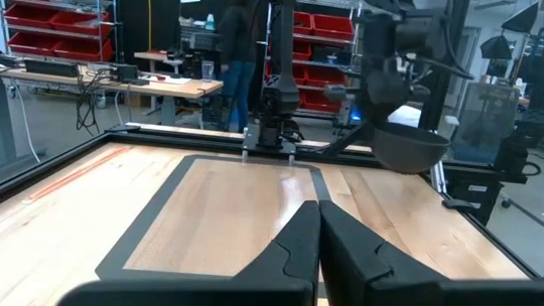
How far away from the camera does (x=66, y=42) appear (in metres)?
3.845

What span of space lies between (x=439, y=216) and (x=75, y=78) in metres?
2.290

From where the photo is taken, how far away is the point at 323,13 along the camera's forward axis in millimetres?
4025

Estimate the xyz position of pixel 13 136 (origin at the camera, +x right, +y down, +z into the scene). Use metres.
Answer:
(-2.273, -0.145, 2.994)

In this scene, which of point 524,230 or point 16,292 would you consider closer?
point 16,292

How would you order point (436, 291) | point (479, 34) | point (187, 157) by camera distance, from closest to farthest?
1. point (436, 291)
2. point (187, 157)
3. point (479, 34)

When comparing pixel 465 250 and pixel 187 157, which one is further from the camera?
pixel 187 157

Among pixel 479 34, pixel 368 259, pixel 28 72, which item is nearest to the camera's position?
pixel 368 259

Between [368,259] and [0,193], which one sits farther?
[0,193]

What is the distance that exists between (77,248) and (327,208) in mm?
400

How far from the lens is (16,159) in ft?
9.863

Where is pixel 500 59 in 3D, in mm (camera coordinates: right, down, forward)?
(2390, -977, 3280)

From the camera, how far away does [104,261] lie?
0.378m

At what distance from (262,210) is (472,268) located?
1.035ft

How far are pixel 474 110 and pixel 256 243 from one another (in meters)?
3.705

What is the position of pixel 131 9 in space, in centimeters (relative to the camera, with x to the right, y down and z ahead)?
(-163.8, -168.0, 394.6)

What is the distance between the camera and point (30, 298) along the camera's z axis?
1.049ft

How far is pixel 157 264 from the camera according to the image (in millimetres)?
381

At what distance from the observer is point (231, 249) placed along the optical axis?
421mm

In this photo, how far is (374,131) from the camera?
570 millimetres

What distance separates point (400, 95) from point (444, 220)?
0.239 meters

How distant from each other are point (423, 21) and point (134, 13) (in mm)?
4199

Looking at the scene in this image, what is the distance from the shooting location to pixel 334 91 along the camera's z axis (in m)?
0.563
